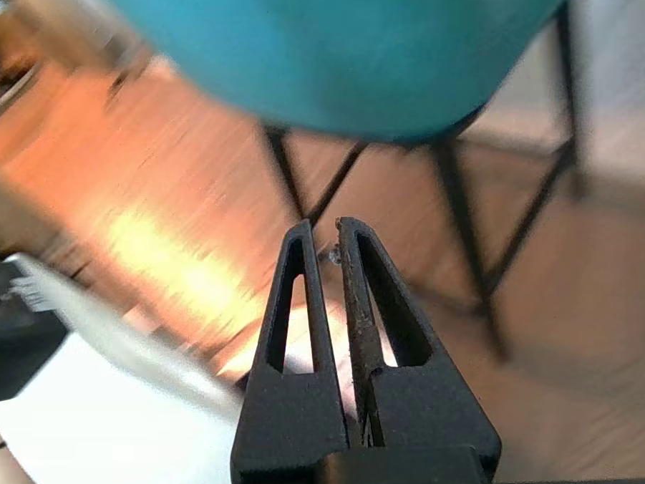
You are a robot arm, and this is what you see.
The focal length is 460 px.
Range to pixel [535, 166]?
1.041 metres.
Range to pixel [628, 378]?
0.764 metres.
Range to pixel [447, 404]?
0.075 metres.
